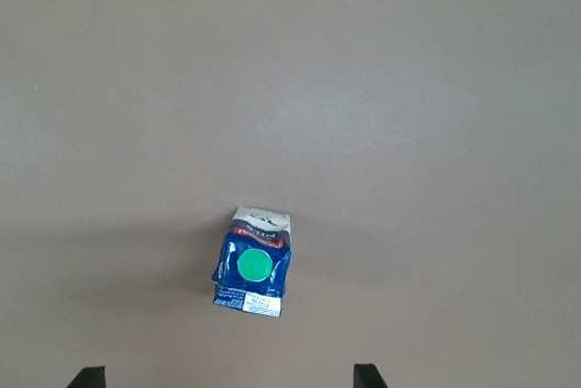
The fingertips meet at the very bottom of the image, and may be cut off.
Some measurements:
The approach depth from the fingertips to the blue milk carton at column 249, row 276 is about 24.8 centimetres.
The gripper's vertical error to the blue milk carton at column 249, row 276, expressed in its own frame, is 2.5 centimetres down.
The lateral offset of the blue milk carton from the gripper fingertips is 0.5 centimetres right.
